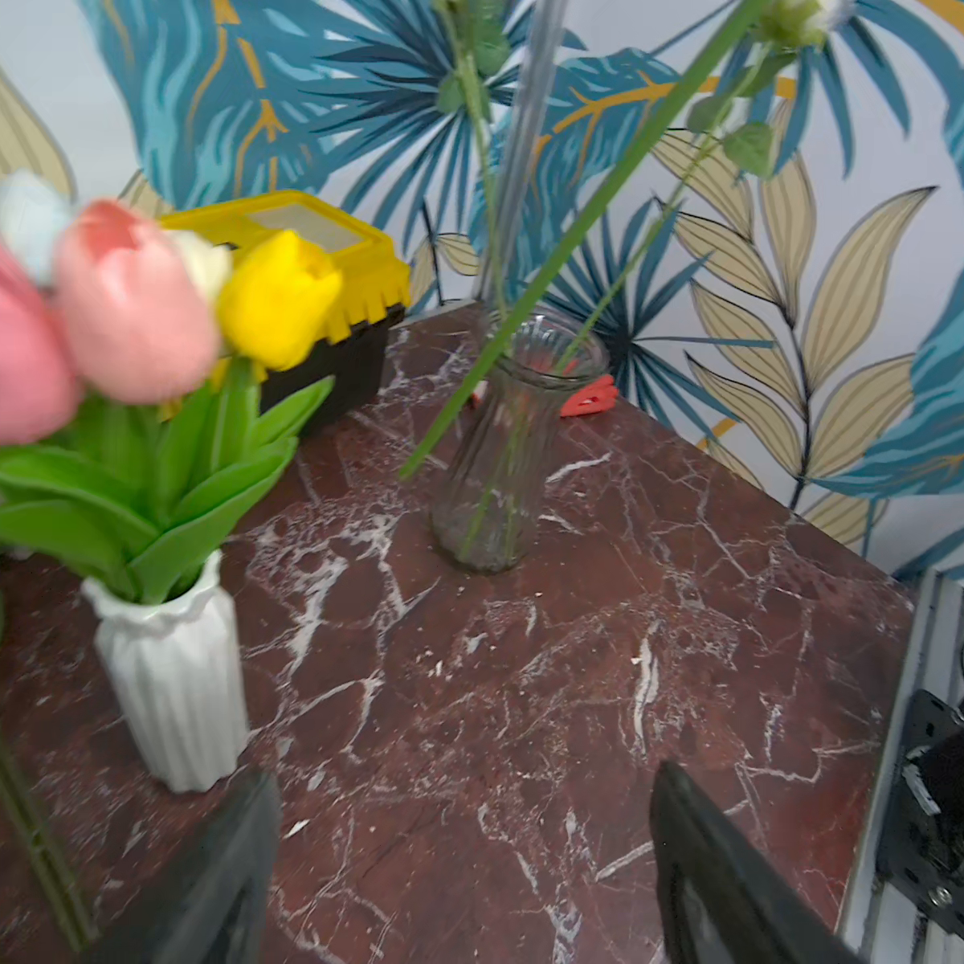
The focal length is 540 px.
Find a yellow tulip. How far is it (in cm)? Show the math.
Position in the image: (279, 296)
Edges: (244, 355), (315, 246)
Size in pixels = √((315 − 244)² + (355 − 246)²) = 130 px
True size ≈ 4.3 cm
Depth = focal length × true size / size in pixels = 540 × 4.3 / 130 = 17.9 cm
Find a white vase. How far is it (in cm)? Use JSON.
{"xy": [166, 647], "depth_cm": 24.9}
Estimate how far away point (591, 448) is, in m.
0.694
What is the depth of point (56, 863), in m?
0.304
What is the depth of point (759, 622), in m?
0.552
